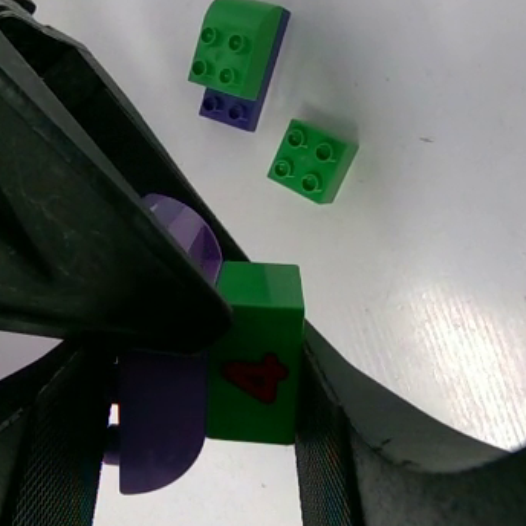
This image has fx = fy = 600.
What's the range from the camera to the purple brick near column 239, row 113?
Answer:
Its depth is about 12.3 in.
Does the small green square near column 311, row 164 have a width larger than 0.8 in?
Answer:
Yes
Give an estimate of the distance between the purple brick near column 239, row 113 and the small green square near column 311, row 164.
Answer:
They're about 2.0 in apart.
